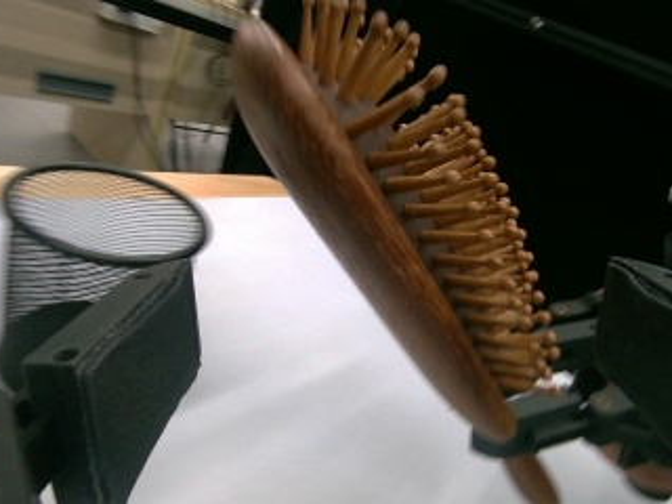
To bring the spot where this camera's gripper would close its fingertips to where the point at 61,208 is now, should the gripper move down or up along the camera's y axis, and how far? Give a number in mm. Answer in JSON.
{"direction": "up", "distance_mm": 29}

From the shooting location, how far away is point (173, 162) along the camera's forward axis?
1.781 m

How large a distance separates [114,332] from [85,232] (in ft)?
0.675

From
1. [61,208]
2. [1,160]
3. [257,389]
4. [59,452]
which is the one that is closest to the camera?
[59,452]

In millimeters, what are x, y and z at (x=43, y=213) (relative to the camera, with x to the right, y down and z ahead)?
(-142, -19, 224)

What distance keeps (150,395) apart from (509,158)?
126.5cm

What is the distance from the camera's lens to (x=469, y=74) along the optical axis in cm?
124.1

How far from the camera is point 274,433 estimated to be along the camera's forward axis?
26.6 cm

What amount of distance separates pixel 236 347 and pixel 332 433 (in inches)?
3.47

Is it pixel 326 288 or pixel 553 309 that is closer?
pixel 553 309

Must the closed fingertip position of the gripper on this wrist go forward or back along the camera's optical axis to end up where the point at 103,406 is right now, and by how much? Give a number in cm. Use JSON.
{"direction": "back", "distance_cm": 4.9}

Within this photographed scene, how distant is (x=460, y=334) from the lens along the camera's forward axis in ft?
0.380

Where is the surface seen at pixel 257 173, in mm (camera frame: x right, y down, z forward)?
(-258, -259, 1508)

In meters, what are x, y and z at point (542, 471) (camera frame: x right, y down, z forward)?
(0.087, 0.092, 0.188)

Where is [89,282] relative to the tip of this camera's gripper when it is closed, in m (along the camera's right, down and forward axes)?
(-0.116, 0.005, 0.080)

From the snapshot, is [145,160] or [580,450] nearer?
[580,450]

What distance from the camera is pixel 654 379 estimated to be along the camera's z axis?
0.079 meters

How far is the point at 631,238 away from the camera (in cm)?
105.1

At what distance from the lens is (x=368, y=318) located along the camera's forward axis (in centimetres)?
41.6

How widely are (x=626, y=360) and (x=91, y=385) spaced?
9.2 centimetres

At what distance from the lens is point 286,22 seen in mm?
1340

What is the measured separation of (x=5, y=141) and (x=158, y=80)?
64.1cm

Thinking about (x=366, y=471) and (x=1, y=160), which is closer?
(x=366, y=471)

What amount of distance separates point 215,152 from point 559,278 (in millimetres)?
1544

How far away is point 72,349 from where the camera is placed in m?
0.063

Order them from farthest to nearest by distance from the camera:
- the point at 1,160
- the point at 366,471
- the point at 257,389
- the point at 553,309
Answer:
1. the point at 1,160
2. the point at 257,389
3. the point at 366,471
4. the point at 553,309

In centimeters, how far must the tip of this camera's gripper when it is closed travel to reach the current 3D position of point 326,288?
32.2
